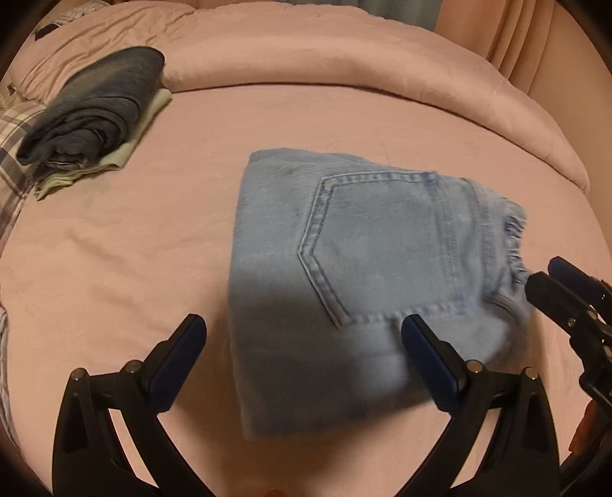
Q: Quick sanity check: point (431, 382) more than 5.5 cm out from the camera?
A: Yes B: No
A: A: Yes
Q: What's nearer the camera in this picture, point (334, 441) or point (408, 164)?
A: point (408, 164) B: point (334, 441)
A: B: point (334, 441)
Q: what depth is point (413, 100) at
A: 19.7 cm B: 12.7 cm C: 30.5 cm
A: C: 30.5 cm
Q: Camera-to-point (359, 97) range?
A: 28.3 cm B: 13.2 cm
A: A: 28.3 cm
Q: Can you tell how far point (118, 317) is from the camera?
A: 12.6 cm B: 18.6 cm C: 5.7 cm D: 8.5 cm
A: A: 12.6 cm
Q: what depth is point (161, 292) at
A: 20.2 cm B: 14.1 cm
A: B: 14.1 cm
